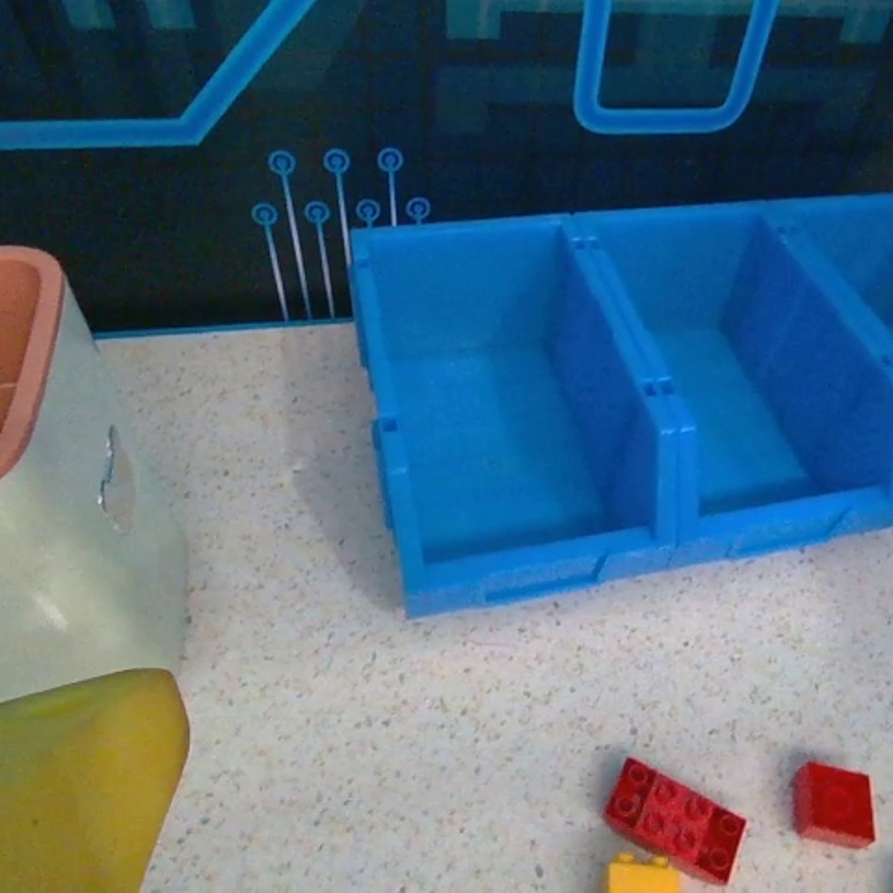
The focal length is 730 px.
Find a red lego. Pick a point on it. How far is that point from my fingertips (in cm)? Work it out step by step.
Where the fingertips would meet: pixel (539, 711), depth: about 9.3 cm
Red lego: pixel (652, 810), depth: about 34.8 cm
Ahead = object depth - fingertip depth = 34.8 - 9.3 = 25.5 cm
Right of the fingertips: about 5.8 cm
Down from the fingertips: about 14.2 cm
Straight-line distance = sqrt(ahead^2 + right^2 + down^2) = sqrt(25.5^2 + 5.8^2 + 14.2^2) = 29.8 cm
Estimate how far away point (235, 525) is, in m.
0.45
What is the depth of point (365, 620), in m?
0.42
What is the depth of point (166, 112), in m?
0.46
